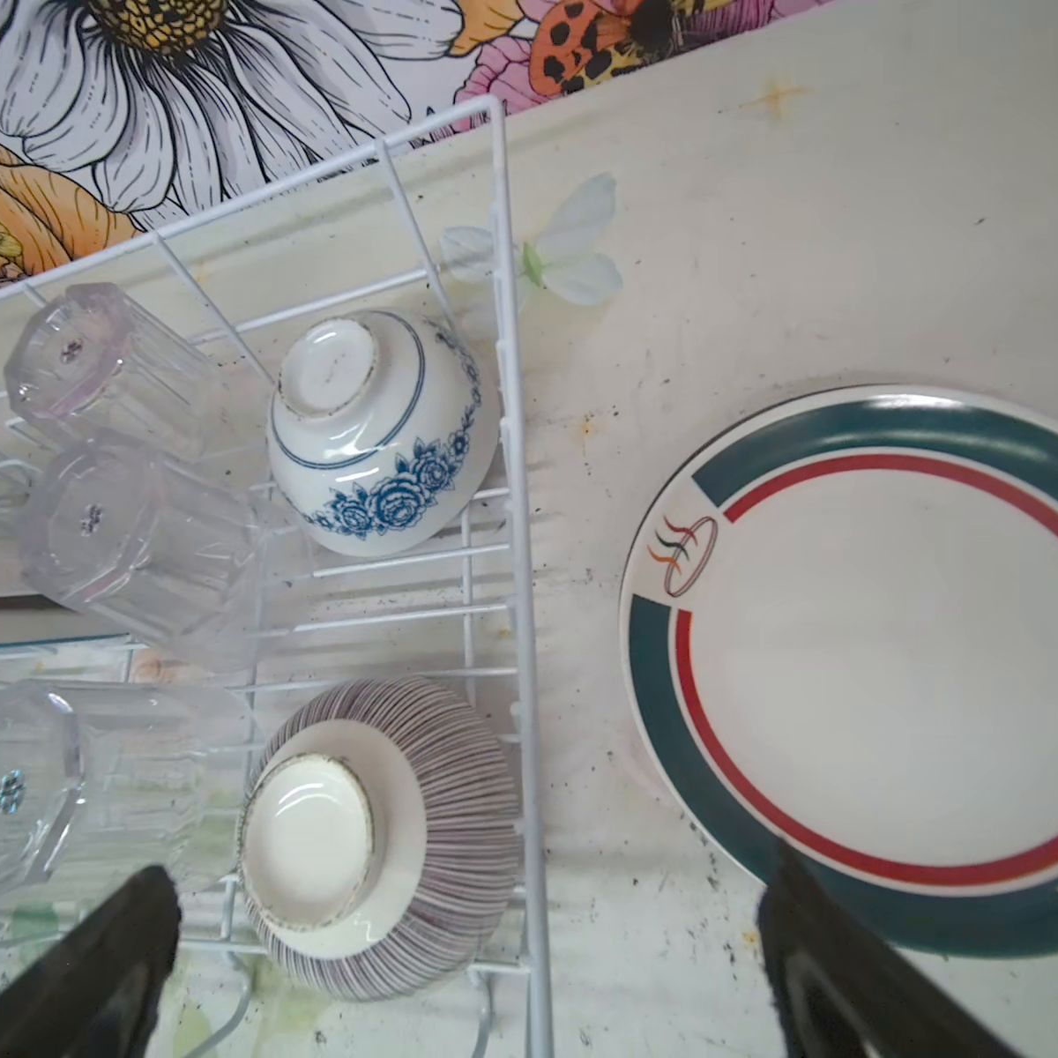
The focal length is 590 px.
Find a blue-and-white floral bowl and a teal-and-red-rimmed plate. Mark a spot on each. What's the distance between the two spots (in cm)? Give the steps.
Blue-and-white floral bowl: pixel (386, 409), depth ≈ 23.3 cm
Teal-and-red-rimmed plate: pixel (944, 674), depth ≈ 21.4 cm
Difference in the image plane ≈ 22.5 cm
Depth difference = 23.3 − 21.4 = 1.9 cm
Total distance = √(difference in the image plane² + depth difference²) = √(22.5² + 1.9²) = 22.6 cm
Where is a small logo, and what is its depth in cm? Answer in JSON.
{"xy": [686, 541], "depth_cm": 24.4}
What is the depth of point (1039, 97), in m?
0.27
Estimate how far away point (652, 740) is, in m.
0.22
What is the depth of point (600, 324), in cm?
30.5
